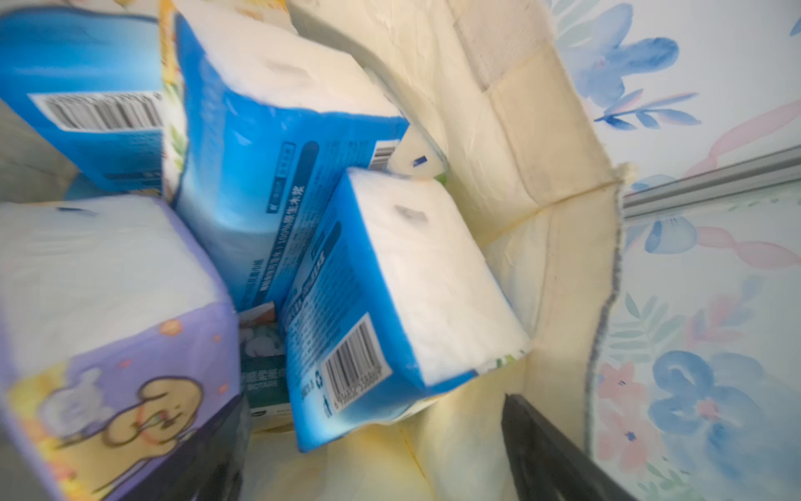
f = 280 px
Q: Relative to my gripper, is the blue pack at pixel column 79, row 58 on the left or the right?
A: left
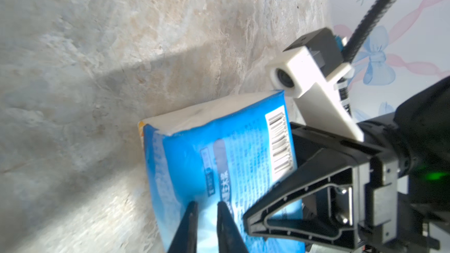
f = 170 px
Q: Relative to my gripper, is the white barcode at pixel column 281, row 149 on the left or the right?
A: right
